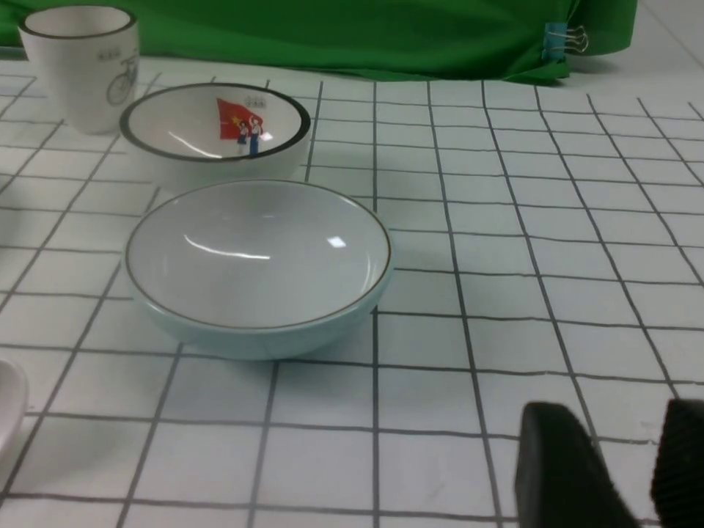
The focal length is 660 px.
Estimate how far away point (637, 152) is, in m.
0.533
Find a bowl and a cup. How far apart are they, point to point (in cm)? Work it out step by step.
Bowl: pixel (214, 133), depth ~ 45.5 cm
Cup: pixel (78, 37), depth ~ 44.0 cm
Difference in the image plane ~ 10.4 cm
Depth difference = 45.5 - 44.0 = 1.5 cm
Distance = sqrt(difference in the image plane**2 + depth difference**2) = sqrt(10.4**2 + 1.5**2) = 10.5 cm
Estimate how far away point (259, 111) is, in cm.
45.4
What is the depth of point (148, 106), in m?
0.424
